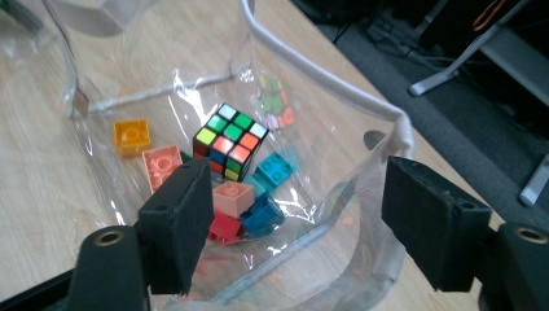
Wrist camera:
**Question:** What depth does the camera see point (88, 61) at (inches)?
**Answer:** 13.6

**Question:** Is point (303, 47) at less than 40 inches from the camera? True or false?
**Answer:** True

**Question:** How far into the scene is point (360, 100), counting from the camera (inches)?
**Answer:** 5.5

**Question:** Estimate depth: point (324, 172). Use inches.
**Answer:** 14.1

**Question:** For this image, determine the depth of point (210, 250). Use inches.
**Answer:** 10.8

